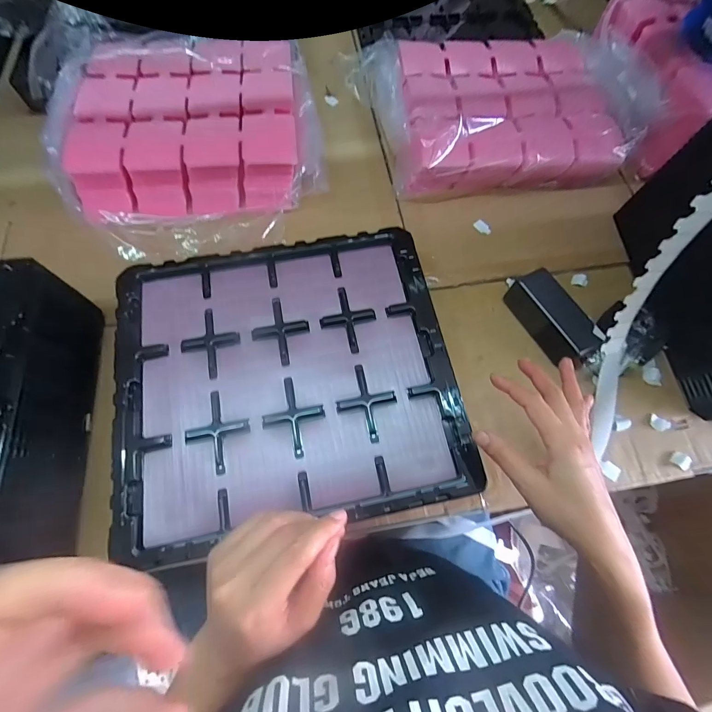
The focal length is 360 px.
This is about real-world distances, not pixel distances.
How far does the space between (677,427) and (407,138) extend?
1.743ft

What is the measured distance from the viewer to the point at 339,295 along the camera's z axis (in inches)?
17.72

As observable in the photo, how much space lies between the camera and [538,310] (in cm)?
47.9

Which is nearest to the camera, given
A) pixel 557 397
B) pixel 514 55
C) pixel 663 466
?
pixel 557 397

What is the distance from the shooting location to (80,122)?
1.690 ft

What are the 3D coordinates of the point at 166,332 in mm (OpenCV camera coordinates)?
(-222, -27, 423)

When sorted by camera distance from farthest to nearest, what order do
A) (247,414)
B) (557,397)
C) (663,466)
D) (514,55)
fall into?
(514,55), (663,466), (247,414), (557,397)

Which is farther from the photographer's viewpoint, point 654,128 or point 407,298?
point 654,128

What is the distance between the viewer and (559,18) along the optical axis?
759mm

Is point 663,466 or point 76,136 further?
point 76,136

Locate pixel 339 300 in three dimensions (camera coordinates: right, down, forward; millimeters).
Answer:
(-21, -69, 447)

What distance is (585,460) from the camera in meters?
0.300

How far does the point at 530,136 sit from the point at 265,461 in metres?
0.579

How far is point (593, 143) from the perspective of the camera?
536 millimetres

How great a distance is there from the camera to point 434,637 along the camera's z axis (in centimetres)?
26.4

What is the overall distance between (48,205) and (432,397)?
653mm

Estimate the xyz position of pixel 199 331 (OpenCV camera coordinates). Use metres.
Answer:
(-0.184, -0.029, 0.424)

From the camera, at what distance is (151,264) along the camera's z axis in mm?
445

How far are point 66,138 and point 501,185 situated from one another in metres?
0.643

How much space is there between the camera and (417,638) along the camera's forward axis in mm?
265

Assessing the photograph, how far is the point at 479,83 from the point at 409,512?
660 millimetres

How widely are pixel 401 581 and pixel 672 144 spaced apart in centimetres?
69.6

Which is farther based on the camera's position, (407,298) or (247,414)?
(407,298)
